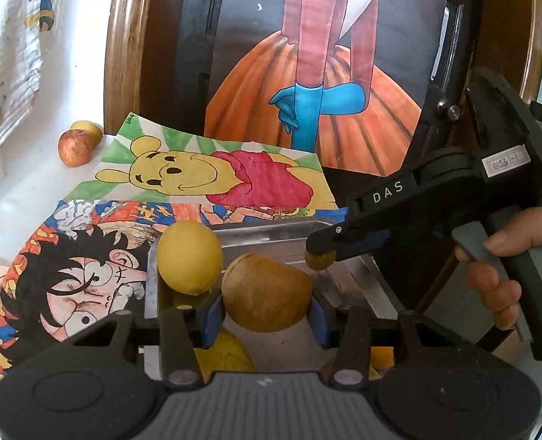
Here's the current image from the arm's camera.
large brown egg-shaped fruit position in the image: <265, 298>
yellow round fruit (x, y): <189, 262>
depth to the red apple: 341 mm
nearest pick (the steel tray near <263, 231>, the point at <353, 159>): the steel tray near <263, 231>
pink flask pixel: not in view
